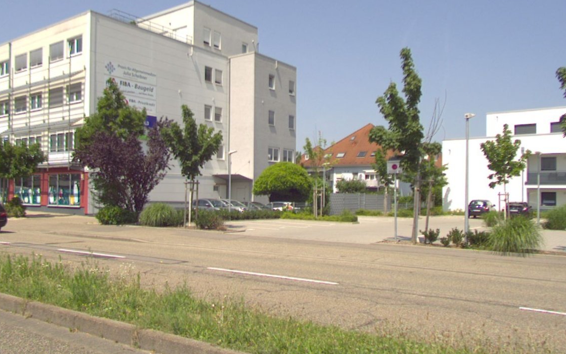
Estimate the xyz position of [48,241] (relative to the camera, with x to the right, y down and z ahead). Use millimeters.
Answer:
(-8476, 2269, 17224)

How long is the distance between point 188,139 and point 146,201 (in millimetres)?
5162

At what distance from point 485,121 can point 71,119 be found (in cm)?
3638

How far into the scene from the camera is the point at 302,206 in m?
36.4

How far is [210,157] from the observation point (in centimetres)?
2159

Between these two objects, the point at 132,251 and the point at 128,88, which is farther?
the point at 128,88

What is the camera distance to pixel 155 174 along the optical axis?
23.9m

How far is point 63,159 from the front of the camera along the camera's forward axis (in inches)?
1406

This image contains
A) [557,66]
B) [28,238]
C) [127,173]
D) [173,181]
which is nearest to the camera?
[557,66]

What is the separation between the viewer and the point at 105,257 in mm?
12418

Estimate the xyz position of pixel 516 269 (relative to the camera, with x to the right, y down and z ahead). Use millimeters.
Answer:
(5051, 1969, 11385)

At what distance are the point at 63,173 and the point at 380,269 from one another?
100 ft

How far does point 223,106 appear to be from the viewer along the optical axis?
46.4m

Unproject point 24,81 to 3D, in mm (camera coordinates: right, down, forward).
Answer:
(-21303, -7683, 39112)

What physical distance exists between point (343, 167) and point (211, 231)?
52.5m

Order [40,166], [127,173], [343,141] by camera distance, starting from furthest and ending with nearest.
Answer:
[343,141] > [40,166] > [127,173]

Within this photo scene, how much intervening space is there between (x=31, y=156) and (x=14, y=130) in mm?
9429

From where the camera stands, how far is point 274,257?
13.4 metres

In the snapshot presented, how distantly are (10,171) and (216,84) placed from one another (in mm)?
22501

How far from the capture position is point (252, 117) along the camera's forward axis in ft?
149

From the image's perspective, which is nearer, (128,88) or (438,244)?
(438,244)

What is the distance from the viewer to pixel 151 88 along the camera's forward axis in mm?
39044
